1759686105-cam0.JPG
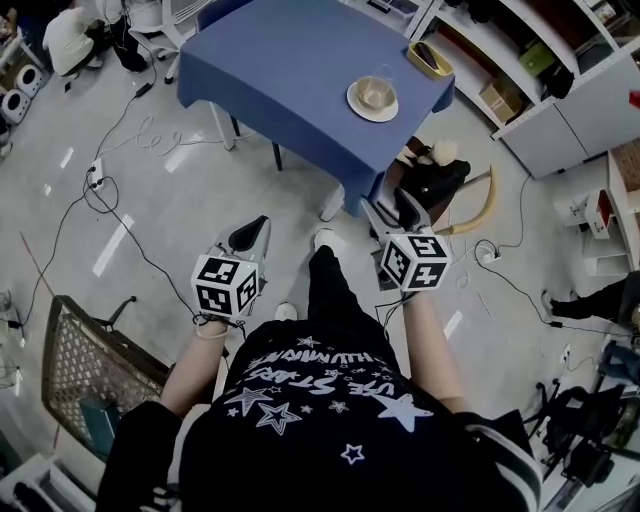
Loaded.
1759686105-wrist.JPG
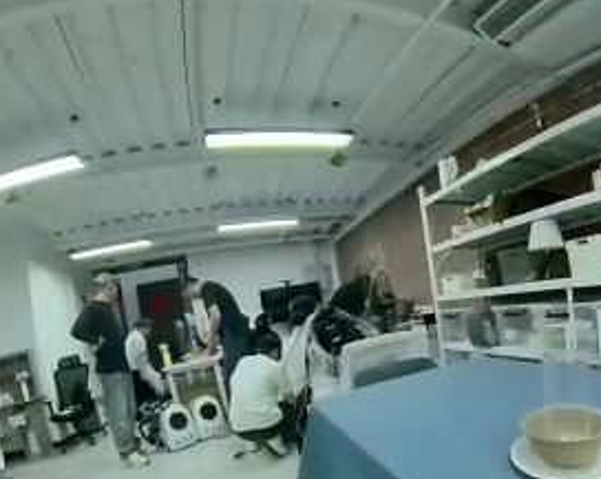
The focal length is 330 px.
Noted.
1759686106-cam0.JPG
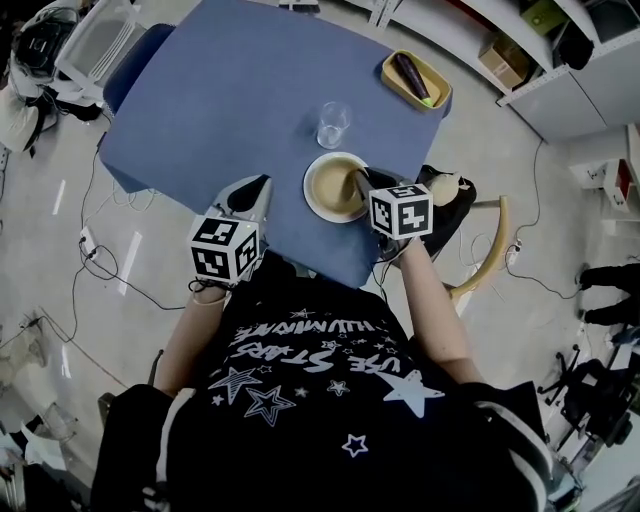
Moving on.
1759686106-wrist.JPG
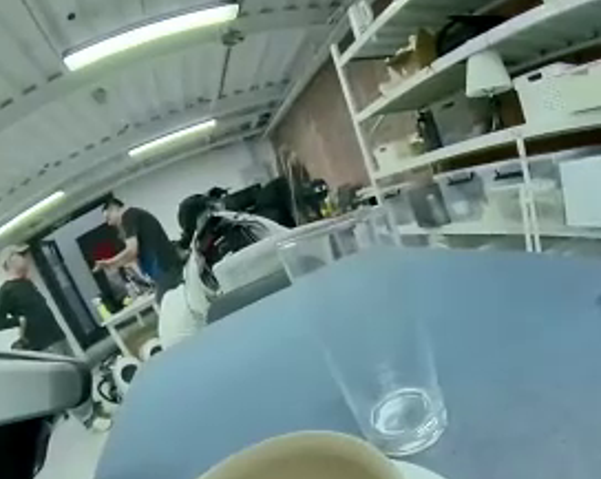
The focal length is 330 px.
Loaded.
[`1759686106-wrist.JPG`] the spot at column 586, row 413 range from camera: 0.12 m
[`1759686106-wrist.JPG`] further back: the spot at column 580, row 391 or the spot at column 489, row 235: the spot at column 489, row 235
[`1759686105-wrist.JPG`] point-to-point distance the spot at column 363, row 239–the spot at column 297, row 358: 4.24 m
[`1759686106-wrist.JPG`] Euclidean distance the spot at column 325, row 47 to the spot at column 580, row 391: 4.03 m
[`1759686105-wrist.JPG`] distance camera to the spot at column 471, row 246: 2.52 m
